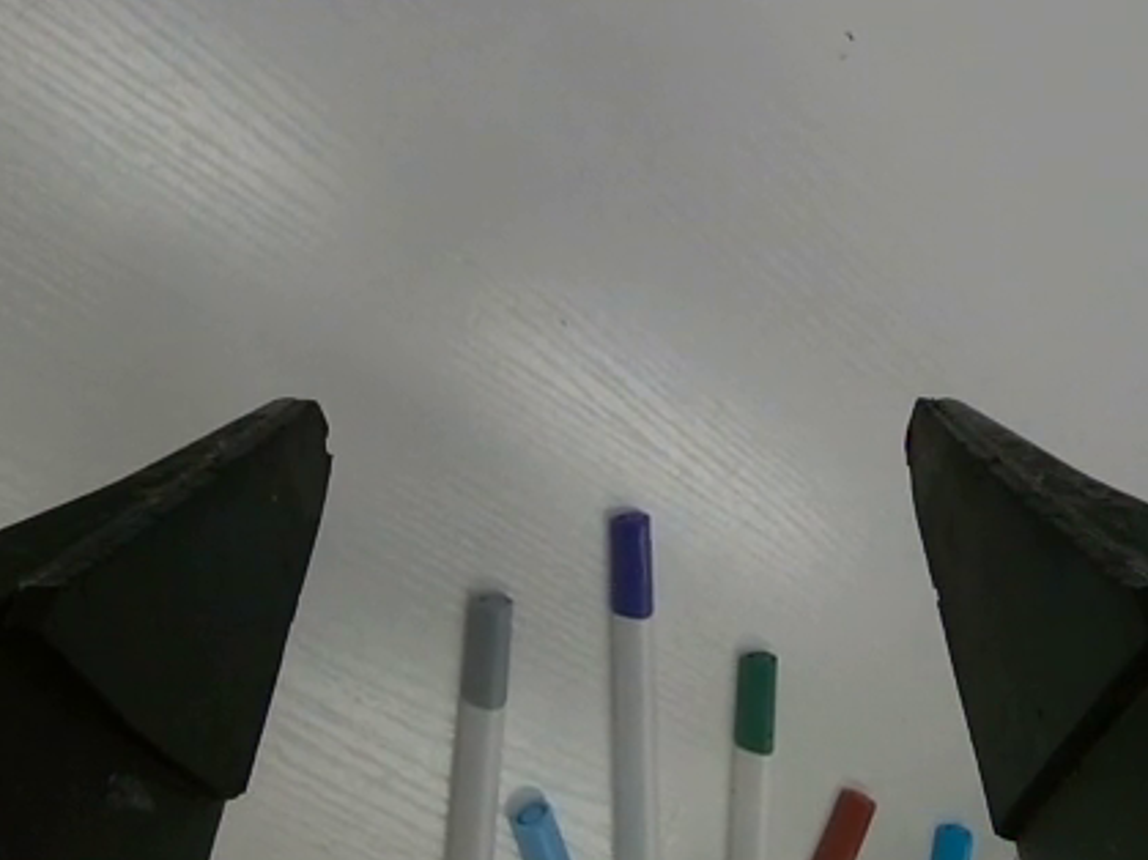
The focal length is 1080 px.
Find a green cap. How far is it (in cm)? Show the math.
Location: (754, 672)
Edges: (753, 751), (757, 653)
Apparent span = √((757 - 753)² + (751 - 653)²) = 98 px
True span ≈ 3.2 cm
Depth = focal length · true span / apparent span = 1080 · 3.2 / 98 = 35.3 cm
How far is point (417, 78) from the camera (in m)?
0.293
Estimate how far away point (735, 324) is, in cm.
33.9
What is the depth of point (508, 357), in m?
0.309
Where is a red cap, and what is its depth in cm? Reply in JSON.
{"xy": [847, 828], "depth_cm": 36.3}
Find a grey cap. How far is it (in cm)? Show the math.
Location: (489, 609)
Edges: (482, 708), (491, 593)
Apparent span = √((491 - 482)² + (708 - 593)²) = 115 px
True span ≈ 3.3 cm
Depth = focal length · true span / apparent span = 1080 · 3.3 / 115 = 31.0 cm
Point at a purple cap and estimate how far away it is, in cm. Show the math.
Location: (628, 527)
Edges: (628, 510), (633, 617)
Apparent span = √((633 - 628)² + (617 - 510)²) = 107 px
True span ≈ 3.3 cm
Depth = focal length · true span / apparent span = 1080 · 3.3 / 107 = 33.3 cm
